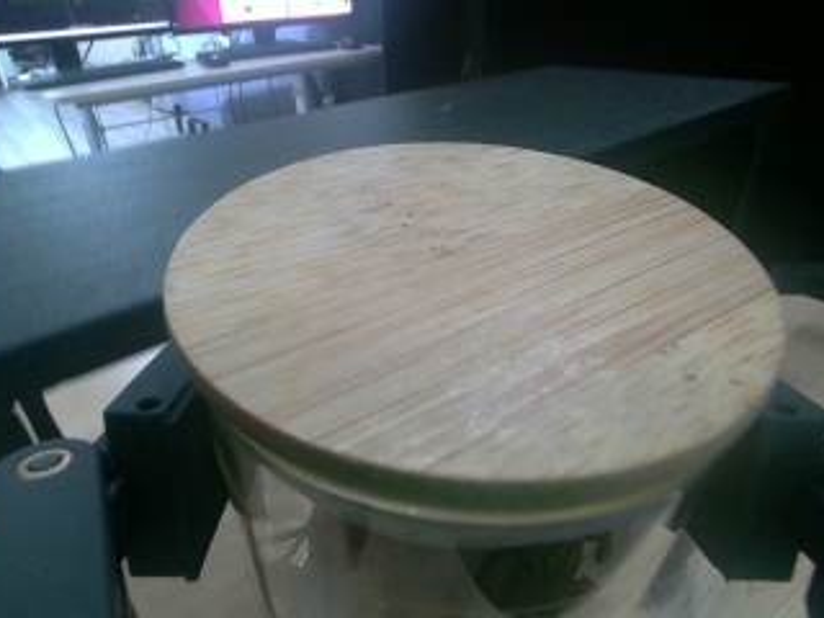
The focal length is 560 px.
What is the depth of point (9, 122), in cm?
432.8
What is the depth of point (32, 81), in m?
1.493
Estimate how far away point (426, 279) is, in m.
0.072
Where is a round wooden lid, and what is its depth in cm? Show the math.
Pixel: (477, 328)
Endpoints: (171, 332), (781, 332)
Apparent size = 781 - 171 = 610 px
Actual size ~ 7.1 cm
Distance = focal length * actual size / apparent size = 560 * 7.1 / 610 = 6.5 cm
